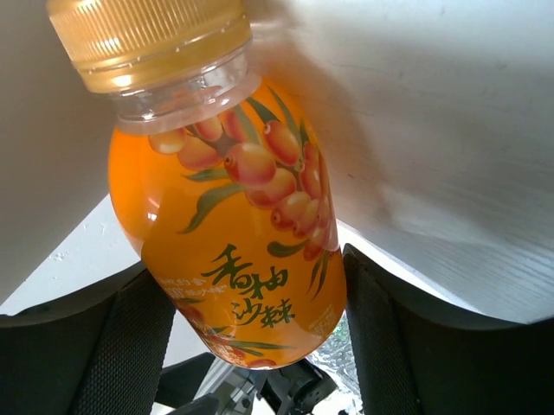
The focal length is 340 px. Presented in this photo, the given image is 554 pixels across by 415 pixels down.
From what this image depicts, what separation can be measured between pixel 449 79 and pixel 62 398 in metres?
0.098

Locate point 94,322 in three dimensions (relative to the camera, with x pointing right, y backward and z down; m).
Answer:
(-0.042, -0.078, 0.025)

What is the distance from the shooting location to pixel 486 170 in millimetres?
69

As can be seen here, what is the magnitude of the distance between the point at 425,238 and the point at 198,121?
8.1 cm

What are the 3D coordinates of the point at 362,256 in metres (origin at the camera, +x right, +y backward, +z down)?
(0.031, -0.125, 0.016)

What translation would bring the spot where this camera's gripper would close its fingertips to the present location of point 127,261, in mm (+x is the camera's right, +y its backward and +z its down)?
(-260, -451, 70)

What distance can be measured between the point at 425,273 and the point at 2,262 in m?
0.166

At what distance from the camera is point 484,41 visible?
5.1 cm

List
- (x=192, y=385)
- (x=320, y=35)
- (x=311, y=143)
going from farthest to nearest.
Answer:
(x=192, y=385)
(x=311, y=143)
(x=320, y=35)

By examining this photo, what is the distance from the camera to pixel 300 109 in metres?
0.096

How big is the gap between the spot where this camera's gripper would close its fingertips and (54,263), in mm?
505

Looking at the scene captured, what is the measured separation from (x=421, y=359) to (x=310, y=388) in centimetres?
43.9

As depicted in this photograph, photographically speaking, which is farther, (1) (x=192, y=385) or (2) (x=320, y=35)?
(1) (x=192, y=385)

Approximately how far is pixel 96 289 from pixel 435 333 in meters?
0.085

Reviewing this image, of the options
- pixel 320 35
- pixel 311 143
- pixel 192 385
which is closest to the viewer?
pixel 320 35

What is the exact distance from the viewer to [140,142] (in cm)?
7.9

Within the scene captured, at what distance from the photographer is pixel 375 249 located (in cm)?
15.6

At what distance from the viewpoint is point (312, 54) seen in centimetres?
8.1

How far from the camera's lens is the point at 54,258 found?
517 millimetres

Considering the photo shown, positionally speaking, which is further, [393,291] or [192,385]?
[192,385]

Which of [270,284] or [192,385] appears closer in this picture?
[270,284]

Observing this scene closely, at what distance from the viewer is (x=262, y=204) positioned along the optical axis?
8.5 cm

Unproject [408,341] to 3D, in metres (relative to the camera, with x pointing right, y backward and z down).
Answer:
(0.029, -0.073, 0.028)

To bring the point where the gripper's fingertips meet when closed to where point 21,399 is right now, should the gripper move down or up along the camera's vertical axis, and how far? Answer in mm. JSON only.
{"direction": "down", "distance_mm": 17}

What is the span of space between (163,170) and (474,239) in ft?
0.271

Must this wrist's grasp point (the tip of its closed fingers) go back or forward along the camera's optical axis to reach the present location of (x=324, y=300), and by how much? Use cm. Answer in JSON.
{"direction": "back", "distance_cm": 3.7}

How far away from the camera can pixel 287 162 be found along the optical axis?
87 millimetres
